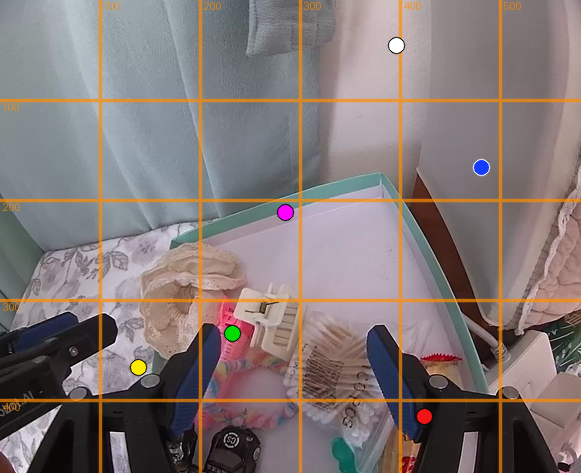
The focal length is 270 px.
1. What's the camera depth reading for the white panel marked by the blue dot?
Close to 15.3 cm.
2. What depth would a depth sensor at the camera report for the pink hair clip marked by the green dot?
18.4 cm or so.
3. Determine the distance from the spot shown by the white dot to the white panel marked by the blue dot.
It's about 15.3 cm.
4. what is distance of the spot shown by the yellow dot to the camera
Depth: 20.7 cm.
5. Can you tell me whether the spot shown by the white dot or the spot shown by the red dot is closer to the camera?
The spot shown by the red dot.
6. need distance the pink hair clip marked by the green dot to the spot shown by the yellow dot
Straight line: 12.2 cm.
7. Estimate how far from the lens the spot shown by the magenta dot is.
It's roughly 26.3 cm from the lens.
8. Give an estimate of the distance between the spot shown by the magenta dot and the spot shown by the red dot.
It's about 22.3 cm.
